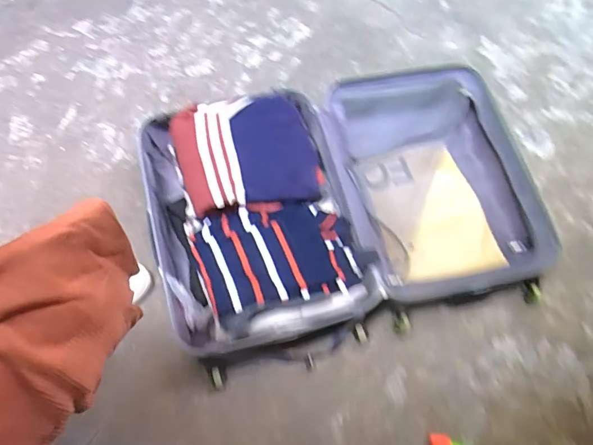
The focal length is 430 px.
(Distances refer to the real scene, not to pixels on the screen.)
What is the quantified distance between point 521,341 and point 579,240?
1.063 feet

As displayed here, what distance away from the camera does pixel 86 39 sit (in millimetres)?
1333

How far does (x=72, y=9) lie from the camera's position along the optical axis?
1.368 m

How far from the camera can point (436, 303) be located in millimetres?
1049

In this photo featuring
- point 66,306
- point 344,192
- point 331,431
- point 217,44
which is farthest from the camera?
point 217,44

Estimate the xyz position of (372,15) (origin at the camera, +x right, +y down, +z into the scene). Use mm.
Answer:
(253, -689, 1438)

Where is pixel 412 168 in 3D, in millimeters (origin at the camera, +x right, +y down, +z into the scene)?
(310, -144, 1153)

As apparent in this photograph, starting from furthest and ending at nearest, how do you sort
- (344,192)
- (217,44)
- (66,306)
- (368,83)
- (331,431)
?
(217,44)
(368,83)
(344,192)
(331,431)
(66,306)

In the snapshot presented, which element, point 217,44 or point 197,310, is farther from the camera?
point 217,44

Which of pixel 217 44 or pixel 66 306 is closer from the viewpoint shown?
pixel 66 306

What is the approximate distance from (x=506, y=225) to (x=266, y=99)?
0.686 meters

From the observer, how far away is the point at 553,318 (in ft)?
3.427

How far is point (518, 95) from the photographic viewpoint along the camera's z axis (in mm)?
1311

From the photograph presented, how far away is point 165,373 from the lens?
0.950 meters

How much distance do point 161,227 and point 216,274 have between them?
22.4 centimetres

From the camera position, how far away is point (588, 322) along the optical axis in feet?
3.390

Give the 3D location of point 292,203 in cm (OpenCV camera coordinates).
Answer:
(-0.9, -4.3, 97.8)

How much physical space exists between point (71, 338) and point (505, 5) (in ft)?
5.430

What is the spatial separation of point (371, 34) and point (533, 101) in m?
0.541

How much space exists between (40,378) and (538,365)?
1.013 metres

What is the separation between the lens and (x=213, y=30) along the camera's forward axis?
1407 millimetres

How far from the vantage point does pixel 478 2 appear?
146.0 cm

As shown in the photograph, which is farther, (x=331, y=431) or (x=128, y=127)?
(x=128, y=127)
